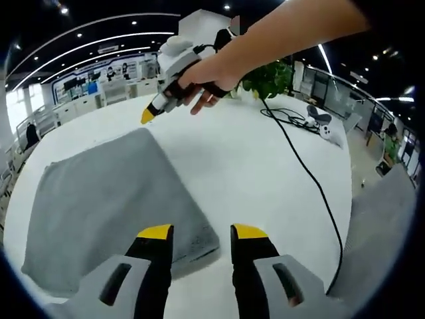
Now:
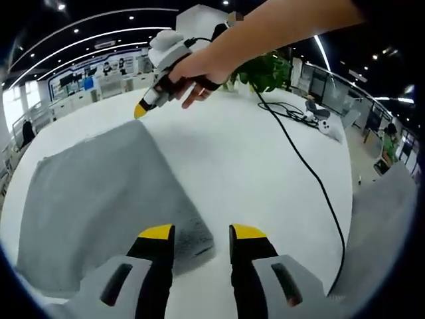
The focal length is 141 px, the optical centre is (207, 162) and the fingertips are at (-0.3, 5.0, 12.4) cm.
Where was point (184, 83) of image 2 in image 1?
[192, 89]
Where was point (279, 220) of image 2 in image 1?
[281, 223]
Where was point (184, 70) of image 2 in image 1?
[193, 76]
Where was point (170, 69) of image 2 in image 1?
[180, 75]
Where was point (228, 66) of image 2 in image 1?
[236, 73]
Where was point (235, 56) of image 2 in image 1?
[243, 63]
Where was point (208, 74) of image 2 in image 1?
[217, 80]
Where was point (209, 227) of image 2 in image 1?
[215, 230]
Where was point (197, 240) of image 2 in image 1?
[203, 243]
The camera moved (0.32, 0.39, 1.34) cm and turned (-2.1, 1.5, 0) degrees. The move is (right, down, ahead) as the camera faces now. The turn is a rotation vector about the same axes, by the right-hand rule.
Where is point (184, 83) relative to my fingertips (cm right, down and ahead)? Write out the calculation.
In image 1: (192, 89)
Lens distortion: too large to triangulate
Depth by eye ≈ 25.6 cm
Right of the camera ≈ -4.9 cm
Down from the camera ≈ -16.3 cm
Offset = (right, down, depth) − fingertips = (-4.9, -16.3, 25.6) − (-0.3, 5.0, 12.4) = (-4.6, -21.3, 13.2) cm
If I closed now, would that point be between the fingertips? no
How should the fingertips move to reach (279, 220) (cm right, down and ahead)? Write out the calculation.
In image 1: (281, 223)
Lens distortion: too large to triangulate
Depth by eye ≈ 15.8 cm
Right of the camera ≈ 9.4 cm
Down from the camera ≈ 7.6 cm
Offset = (right, down, depth) − fingertips = (9.4, 7.6, 15.8) − (-0.3, 5.0, 12.4) = (9.7, 2.6, 3.4) cm
If I closed now, would that point be between the fingertips? no
